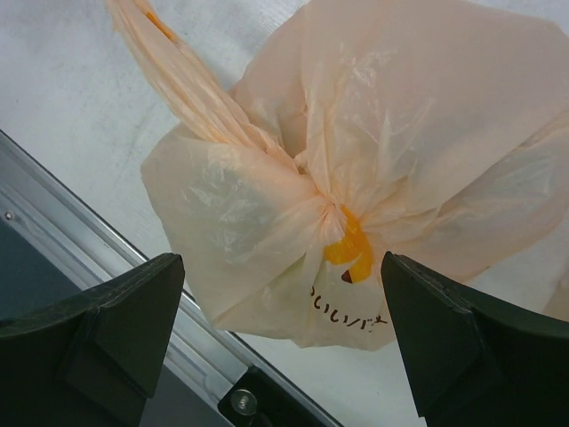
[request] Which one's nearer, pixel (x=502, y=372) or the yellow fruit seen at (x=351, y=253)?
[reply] The nearer one is pixel (x=502, y=372).
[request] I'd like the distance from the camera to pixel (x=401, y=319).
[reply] Close to 12.8 cm.
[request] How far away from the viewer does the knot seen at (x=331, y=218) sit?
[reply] 18.3 cm or so.
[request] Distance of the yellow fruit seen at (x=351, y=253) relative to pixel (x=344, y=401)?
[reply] It comes to 22.7 cm.
